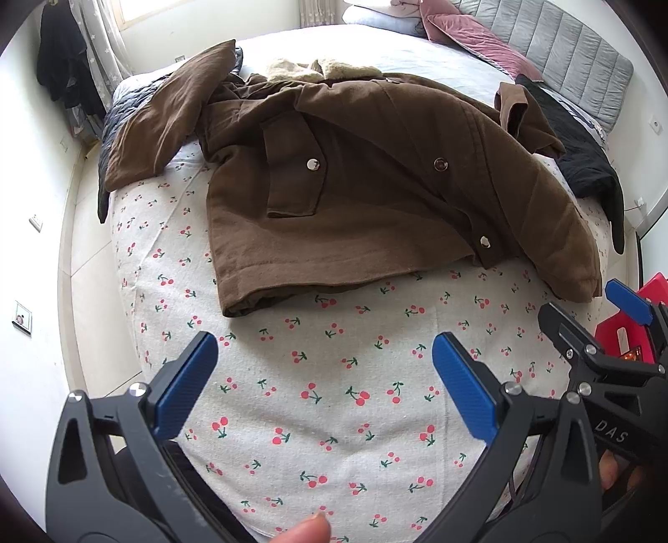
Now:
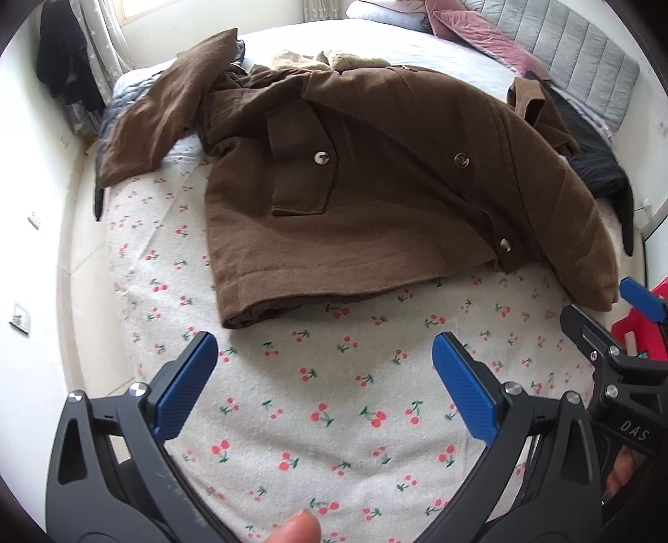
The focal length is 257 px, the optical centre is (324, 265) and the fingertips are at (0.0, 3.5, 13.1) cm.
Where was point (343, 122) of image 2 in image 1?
[332, 131]
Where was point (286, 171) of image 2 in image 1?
[280, 177]
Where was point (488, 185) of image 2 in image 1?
[465, 188]
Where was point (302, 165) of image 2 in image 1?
[295, 171]
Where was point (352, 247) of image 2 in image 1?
[337, 245]
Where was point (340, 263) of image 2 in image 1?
[326, 259]
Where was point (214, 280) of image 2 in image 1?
[216, 274]
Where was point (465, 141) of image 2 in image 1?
[442, 148]
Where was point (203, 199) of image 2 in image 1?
[205, 203]
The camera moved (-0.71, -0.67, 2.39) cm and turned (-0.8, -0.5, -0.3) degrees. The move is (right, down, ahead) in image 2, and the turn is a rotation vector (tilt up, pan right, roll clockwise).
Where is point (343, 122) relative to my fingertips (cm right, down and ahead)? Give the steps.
In image 1: (332, 131)
Lens distortion: too large to triangulate
Depth by eye ≈ 22.3 cm
Right of the camera ≈ 1.8 cm
Down from the camera ≈ -13.9 cm
Offset = (right, down, depth) - fingertips = (1.8, -13.9, 22.3) - (0.0, 3.5, 13.1) = (1.8, -17.4, 9.2) cm
If I closed now, would that point be between the fingertips? no
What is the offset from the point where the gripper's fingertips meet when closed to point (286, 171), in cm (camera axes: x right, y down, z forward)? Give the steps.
In image 1: (280, 177)
Lens distortion: small
Without the rotation = (280, 177) rotated by (0.8, 0.5, 0.3) degrees = (283, 173)
Shift in x = 283 - 286 = -3 px, too small to triangulate
Depth by eye ≈ 23.4 cm
Right of the camera ≈ -3.7 cm
Down from the camera ≈ -9.0 cm
Offset = (right, down, depth) - fingertips = (-3.7, -9.0, 23.4) - (0.0, 3.5, 13.1) = (-3.7, -12.5, 10.3) cm
If I closed now, would that point be between the fingertips? no
